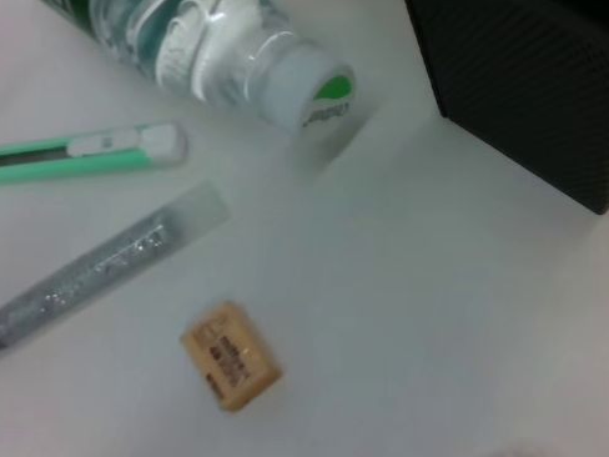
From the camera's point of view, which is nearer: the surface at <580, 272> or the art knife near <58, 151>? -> surface at <580, 272>
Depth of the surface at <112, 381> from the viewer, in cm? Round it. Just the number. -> 28
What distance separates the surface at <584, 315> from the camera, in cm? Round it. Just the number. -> 24
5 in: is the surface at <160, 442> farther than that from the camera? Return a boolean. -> true
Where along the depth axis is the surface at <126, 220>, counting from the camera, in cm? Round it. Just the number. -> 31
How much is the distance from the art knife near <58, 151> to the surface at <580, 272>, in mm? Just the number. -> 216
